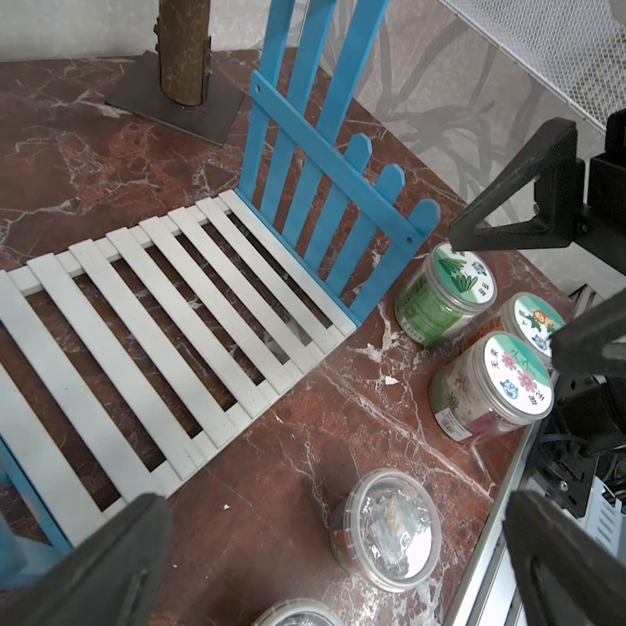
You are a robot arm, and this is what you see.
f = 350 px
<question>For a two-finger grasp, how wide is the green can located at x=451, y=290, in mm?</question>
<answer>75 mm</answer>
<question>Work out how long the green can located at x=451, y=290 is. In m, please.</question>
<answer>0.12 m</answer>
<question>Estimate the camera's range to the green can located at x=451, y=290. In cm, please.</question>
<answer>36 cm</answer>
